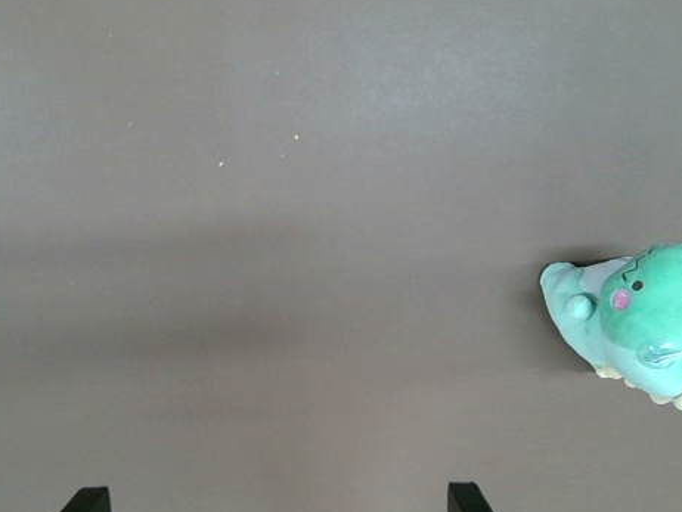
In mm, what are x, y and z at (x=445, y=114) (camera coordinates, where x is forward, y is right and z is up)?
(577, 102, 139)

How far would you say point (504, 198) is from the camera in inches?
23.43

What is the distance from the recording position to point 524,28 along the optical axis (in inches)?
22.20

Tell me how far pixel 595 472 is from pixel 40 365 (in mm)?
647

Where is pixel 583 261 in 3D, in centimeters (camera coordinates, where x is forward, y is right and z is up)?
(60.9, 25.5, -0.7)

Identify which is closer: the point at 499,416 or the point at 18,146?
the point at 18,146

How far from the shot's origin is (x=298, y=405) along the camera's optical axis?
0.635 metres

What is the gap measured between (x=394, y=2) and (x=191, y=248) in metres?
0.316

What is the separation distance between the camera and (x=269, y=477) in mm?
652

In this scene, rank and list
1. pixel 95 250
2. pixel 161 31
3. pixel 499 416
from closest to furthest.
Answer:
pixel 161 31 → pixel 95 250 → pixel 499 416

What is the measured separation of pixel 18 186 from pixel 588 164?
584 millimetres

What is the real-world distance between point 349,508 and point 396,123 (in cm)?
44.2

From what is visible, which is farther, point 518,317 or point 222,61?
point 518,317

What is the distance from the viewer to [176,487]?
65.3 centimetres

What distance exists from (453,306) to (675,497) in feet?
1.182

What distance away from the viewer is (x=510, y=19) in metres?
0.562

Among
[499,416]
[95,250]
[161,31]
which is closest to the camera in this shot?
[161,31]

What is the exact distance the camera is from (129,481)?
651mm

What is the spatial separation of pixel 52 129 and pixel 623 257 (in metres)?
0.598

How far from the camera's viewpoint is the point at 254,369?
24.65 inches

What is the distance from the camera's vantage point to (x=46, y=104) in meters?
0.566

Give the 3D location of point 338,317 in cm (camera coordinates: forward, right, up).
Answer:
(61.6, -0.3, -6.8)
